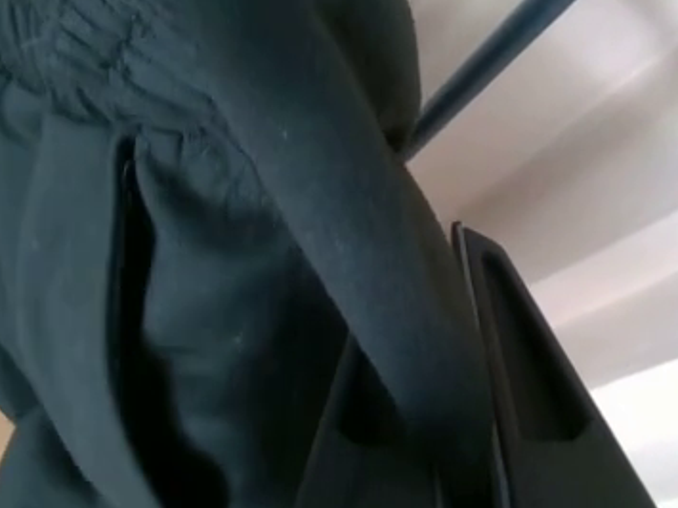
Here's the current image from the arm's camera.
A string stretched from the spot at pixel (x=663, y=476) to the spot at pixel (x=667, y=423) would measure 97 mm.
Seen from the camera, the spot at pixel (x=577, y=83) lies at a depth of 636 mm.
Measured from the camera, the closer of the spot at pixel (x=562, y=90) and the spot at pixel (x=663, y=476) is the spot at pixel (x=562, y=90).
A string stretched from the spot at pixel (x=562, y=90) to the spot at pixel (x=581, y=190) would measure 111 mm.
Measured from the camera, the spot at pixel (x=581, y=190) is 676 mm away.
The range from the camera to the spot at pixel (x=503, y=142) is 737 mm.
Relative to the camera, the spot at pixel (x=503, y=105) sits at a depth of 717 mm.
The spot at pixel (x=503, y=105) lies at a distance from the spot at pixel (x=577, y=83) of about 100 mm.
